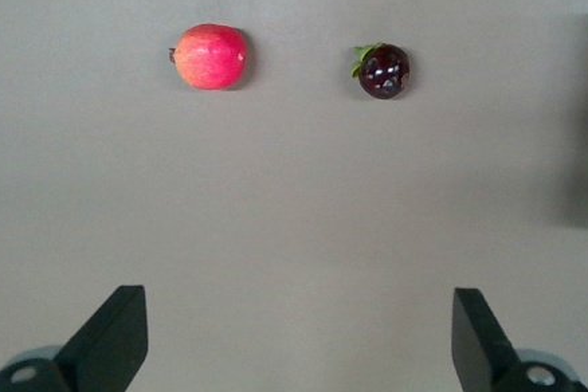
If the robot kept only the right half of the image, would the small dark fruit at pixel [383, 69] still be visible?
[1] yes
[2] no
1
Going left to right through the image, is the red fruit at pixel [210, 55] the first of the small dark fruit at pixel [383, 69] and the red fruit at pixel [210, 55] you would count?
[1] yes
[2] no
1
